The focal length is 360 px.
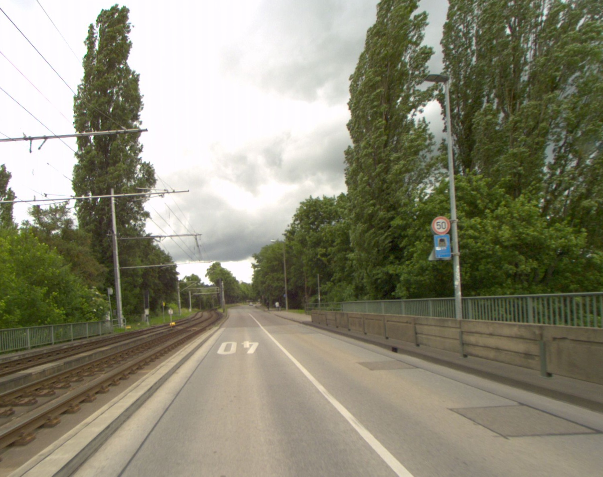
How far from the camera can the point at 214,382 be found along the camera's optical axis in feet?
24.0

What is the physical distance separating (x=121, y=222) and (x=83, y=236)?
688 cm

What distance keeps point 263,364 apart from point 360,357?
9.64 ft

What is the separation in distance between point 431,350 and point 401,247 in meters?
20.5

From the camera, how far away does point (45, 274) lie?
54.2ft

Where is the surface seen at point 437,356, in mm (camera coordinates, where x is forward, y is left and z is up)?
(9519, -3343, -3008)

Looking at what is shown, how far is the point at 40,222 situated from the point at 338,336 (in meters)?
22.7

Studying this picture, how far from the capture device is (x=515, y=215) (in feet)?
78.0

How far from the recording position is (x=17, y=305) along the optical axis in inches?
570

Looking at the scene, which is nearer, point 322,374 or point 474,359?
point 474,359

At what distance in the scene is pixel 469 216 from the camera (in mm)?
27313

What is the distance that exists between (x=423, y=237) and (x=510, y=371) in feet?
64.5

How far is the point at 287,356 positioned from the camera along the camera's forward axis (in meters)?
11.2

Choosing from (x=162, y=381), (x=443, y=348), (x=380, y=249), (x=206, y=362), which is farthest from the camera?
(x=380, y=249)

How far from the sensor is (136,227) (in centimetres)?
3427

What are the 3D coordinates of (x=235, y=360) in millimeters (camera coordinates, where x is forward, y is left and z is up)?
(10629, 2049, -3719)

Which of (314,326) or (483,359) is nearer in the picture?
(483,359)

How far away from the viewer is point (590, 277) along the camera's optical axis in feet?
71.4

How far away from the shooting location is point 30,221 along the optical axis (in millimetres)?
24620

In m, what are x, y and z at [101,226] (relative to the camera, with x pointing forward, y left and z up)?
(34.68, 20.29, 1.38)

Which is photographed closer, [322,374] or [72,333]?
[322,374]

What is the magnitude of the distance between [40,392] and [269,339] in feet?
37.5

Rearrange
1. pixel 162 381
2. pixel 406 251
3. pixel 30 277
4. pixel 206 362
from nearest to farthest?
pixel 162 381
pixel 206 362
pixel 30 277
pixel 406 251
